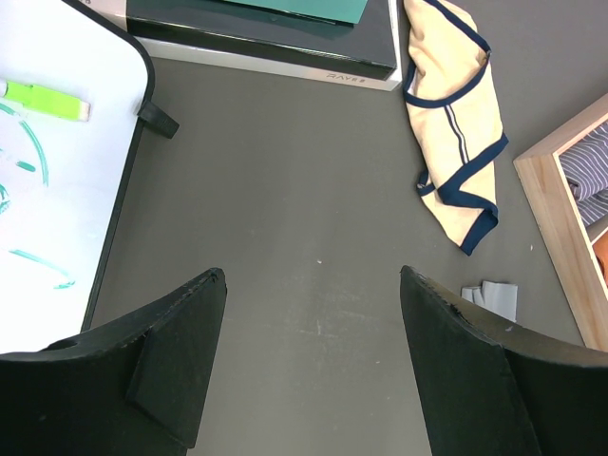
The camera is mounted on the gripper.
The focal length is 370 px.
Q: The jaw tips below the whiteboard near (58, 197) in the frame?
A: Yes.
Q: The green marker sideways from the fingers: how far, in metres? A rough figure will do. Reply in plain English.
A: Estimate: 0.15 metres to the left.
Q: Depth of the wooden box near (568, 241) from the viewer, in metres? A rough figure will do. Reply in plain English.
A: Around 0.42 metres.
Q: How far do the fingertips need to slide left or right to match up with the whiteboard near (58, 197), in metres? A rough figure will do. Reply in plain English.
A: 0.16 metres to the left, more or less.
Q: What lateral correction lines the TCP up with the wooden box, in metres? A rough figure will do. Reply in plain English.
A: 0.29 metres to the right.
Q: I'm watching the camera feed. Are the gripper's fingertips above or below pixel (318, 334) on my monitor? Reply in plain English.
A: In the camera image, the gripper's fingertips are above pixel (318, 334).
